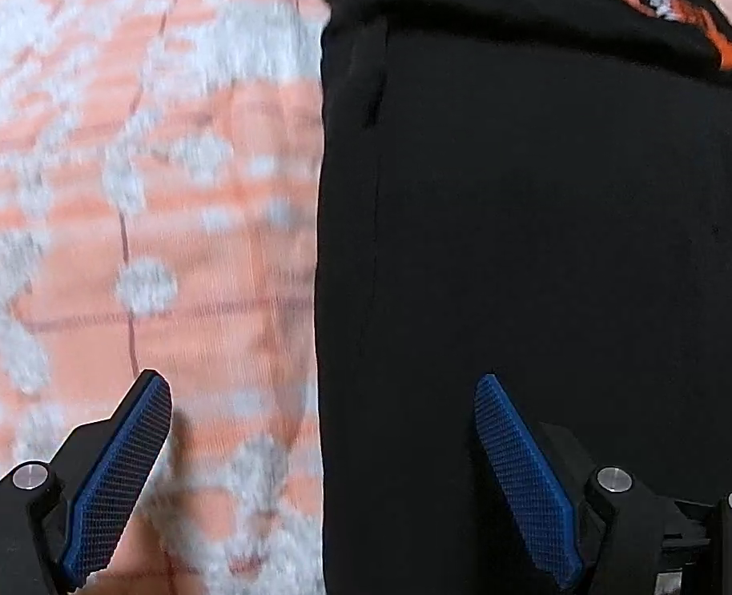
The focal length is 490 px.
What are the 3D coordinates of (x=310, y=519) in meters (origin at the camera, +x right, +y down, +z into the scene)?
(-0.013, 0.057, 0.118)

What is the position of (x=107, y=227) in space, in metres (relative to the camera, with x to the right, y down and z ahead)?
(-0.080, -0.021, 0.138)

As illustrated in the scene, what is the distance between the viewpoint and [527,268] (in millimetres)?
144

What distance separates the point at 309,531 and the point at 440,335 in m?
0.061

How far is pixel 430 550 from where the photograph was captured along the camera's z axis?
0.105 m

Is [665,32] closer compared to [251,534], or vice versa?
[251,534]

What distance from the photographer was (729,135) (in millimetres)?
217

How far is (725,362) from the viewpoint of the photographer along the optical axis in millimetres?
149

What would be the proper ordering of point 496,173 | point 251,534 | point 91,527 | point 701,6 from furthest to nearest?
point 701,6 → point 496,173 → point 251,534 → point 91,527

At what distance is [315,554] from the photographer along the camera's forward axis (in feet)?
0.371

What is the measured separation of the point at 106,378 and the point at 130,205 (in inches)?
2.22

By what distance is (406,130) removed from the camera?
154 mm

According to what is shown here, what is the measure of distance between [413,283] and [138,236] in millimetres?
84

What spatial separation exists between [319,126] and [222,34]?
0.261 ft

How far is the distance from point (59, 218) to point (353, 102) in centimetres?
10.4

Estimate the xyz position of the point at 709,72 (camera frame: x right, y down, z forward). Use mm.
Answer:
(244, -146, 253)

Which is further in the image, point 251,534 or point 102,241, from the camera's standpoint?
point 102,241

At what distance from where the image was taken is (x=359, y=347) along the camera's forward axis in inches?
4.83

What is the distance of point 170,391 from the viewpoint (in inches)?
4.43

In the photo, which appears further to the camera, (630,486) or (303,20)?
(303,20)

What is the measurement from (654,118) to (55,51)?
0.301 metres

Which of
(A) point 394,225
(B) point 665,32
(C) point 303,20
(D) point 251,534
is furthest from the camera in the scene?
(B) point 665,32

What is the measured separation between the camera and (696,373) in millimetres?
144
